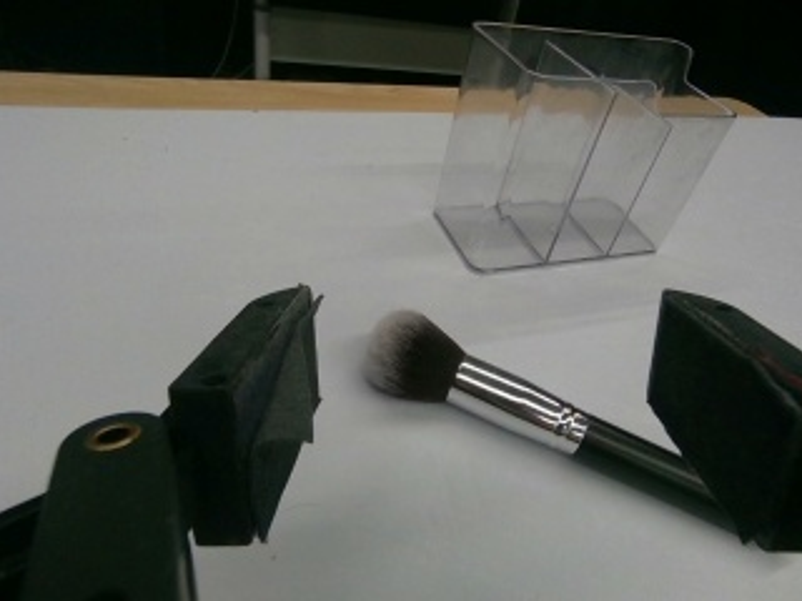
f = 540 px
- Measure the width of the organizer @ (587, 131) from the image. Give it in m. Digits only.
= 0.133
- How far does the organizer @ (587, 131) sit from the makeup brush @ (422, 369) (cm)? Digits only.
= 12.6
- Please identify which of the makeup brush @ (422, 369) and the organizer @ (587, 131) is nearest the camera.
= makeup brush
